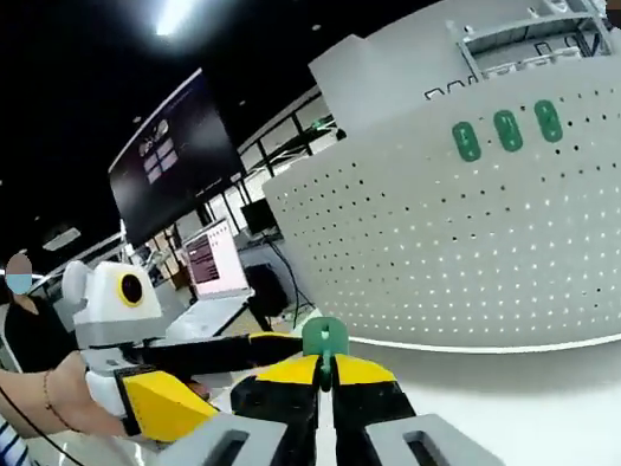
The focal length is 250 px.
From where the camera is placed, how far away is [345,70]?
2.429 meters

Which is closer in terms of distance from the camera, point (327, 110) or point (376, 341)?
point (376, 341)

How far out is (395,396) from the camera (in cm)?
6.5

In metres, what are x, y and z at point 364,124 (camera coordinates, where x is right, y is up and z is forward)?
(0.599, 1.219, 2.577)

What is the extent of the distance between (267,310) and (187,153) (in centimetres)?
220.6

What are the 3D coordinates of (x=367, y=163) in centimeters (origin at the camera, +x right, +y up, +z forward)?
(7.4, 9.2, 31.6)

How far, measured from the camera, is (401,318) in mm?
385

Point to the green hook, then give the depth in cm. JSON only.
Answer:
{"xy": [323, 338], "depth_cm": 12.5}

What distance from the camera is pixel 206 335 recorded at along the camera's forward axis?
57.3 centimetres

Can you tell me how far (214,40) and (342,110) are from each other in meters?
1.636

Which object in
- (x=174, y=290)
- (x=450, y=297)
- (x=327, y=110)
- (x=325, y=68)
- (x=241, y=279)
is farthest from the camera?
(x=174, y=290)

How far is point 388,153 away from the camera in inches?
11.40

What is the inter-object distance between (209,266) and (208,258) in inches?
1.15

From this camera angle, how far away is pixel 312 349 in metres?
0.124

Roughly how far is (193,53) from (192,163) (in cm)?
201.6

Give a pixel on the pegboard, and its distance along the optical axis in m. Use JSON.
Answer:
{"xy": [485, 232], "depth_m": 0.244}

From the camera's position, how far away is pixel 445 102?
0.216 metres

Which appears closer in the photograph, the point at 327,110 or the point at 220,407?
the point at 220,407

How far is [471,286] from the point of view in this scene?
0.280m
